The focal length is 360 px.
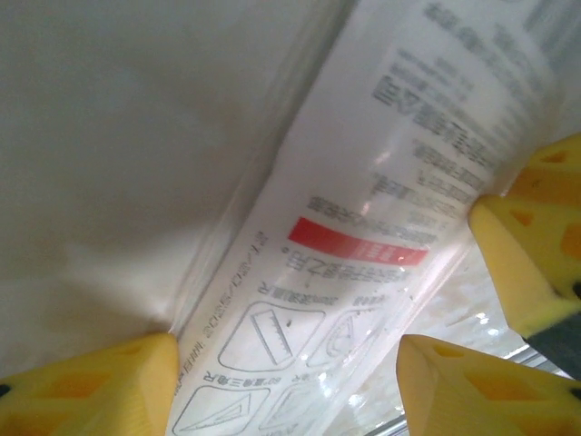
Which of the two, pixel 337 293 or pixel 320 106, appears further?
pixel 337 293

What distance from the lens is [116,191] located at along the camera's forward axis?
6.6 centimetres

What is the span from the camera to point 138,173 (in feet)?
0.215

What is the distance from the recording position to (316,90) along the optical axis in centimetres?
7.1

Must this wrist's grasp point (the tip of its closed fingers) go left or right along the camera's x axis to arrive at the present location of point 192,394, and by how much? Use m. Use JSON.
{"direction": "left", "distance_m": 0.027}

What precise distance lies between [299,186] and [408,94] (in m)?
0.032

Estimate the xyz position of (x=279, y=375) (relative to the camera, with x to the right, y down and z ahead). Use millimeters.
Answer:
(-2, 48, 111)

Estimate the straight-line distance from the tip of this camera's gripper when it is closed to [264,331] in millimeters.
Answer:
8

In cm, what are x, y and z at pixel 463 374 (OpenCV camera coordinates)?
(3.5, 3.0, 7.0)

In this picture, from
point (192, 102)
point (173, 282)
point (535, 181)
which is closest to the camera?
point (192, 102)

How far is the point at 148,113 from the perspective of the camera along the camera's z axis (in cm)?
6.1

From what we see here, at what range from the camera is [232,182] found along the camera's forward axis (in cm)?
7.5

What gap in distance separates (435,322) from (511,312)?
0.061 m

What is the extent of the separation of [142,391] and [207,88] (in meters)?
0.061

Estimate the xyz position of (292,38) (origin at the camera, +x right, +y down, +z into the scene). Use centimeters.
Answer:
(0.1, -3.3, 6.4)

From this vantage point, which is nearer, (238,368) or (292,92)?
(292,92)

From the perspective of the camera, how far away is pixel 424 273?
0.404 ft

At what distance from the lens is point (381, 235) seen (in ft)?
0.317

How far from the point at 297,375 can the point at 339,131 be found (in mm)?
80

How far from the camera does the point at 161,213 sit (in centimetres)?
7.2

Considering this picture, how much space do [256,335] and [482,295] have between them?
11.9 cm

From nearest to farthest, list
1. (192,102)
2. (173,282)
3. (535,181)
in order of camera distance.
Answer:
(192,102), (173,282), (535,181)

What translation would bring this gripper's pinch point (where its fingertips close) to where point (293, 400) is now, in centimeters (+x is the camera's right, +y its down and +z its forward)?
(0.2, 2.9, 3.1)

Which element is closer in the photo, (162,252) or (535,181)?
(162,252)

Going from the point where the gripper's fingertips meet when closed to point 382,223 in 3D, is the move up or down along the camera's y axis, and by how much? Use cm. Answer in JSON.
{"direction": "up", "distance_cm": 3.3}

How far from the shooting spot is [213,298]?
89mm

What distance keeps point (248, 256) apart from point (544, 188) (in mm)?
88
